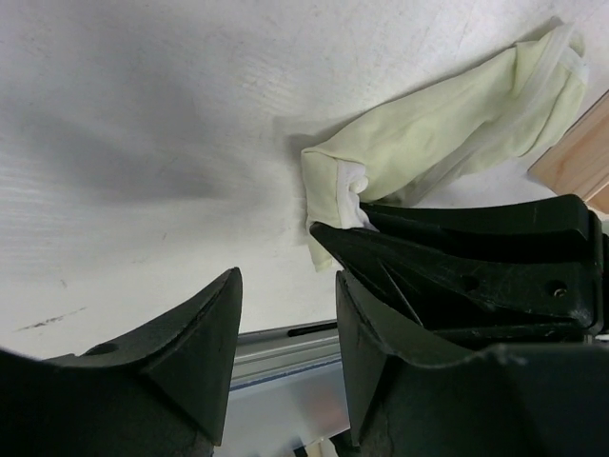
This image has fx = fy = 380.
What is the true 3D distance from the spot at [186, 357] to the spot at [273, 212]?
roughly 127 mm
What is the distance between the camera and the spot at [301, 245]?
About 237 mm.
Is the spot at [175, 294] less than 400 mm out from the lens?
Yes
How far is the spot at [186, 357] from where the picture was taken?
About 80 mm.
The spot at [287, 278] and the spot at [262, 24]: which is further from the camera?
The spot at [287, 278] sits farther back.
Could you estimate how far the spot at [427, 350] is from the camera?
I'd say 70 mm.
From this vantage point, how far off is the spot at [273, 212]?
It's 201 mm away.
